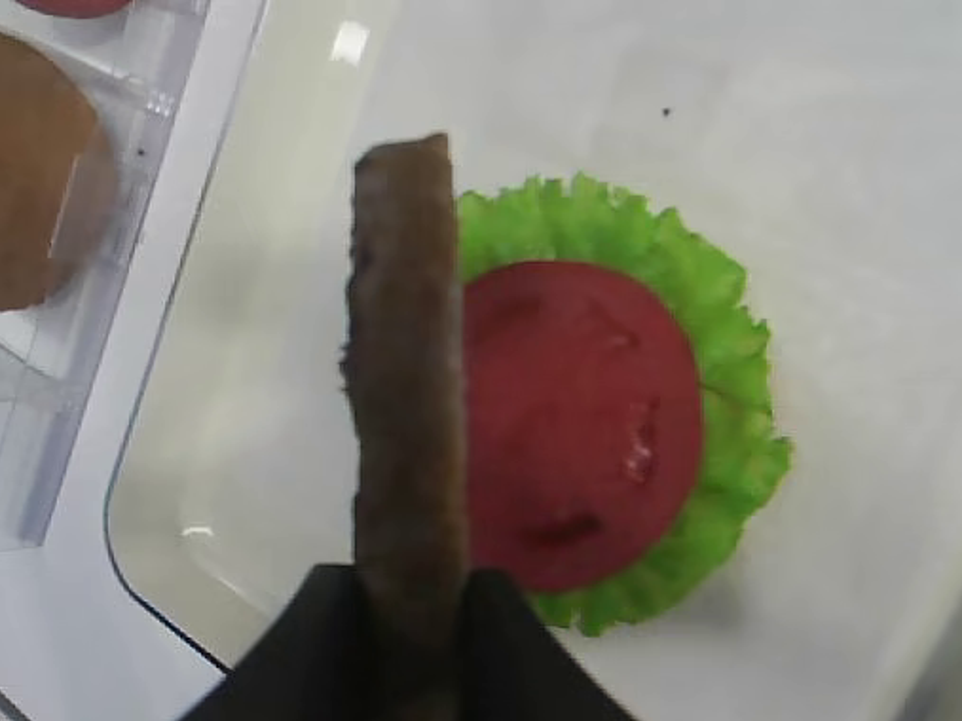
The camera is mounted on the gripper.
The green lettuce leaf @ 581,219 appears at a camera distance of 24.2 centimetres.
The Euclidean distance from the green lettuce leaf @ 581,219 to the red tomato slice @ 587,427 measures 5.8 centimetres.
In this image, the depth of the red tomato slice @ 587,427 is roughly 22.2 centimetres.
